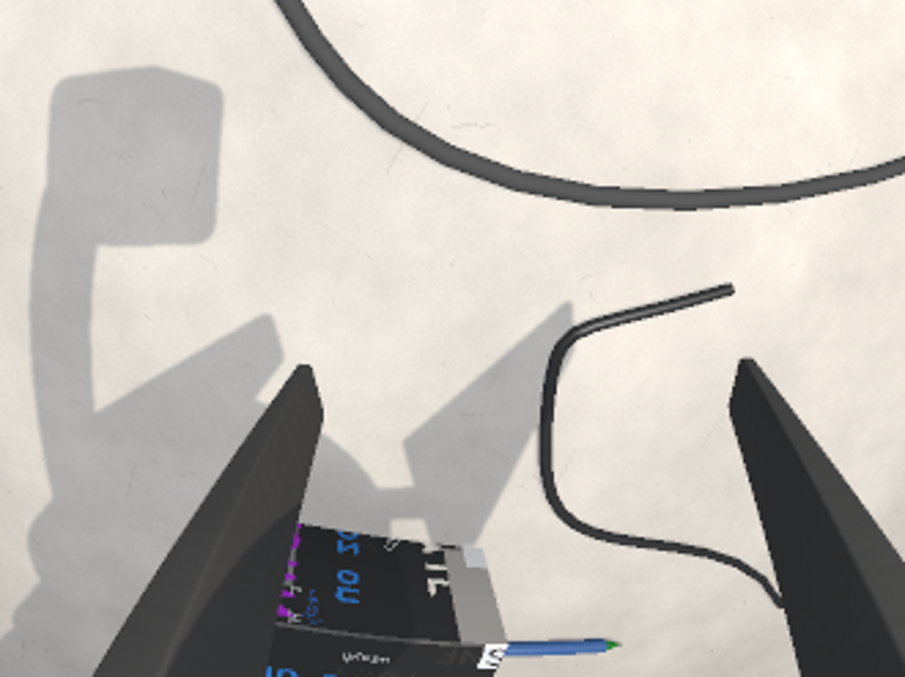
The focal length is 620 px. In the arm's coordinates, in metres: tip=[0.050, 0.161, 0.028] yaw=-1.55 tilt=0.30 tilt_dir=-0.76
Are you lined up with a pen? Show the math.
Pen: at (558, 648)
Where the gripper would land: (476, 280)
Gap right in the image ~ 0.025 m
Gap up in the image ~ -0.175 m
Image right, in the arm's axes = (cos(yaw), sin(yaw)) = (cos(-1.55), sin(-1.55)) = (0.021, -1.000)
Image up, in the arm's axes = (-sin(yaw), cos(yaw)) = (1.000, 0.021)
Move = gap right * image right + gap up * image up = 0.025 * (0.021, -1.000) + (-0.175) * (1.000, 0.021) = (-0.174, -0.029) m
New position = tip + move = (0.050, 0.161) + (-0.174, -0.029) = (-0.124, 0.132) m
Distance to move = sqrt((-0.174)**2 + (-0.029)**2) = 0.176 m
Lined up (within 0.02 m)? 0.176 >= 0.02, so no
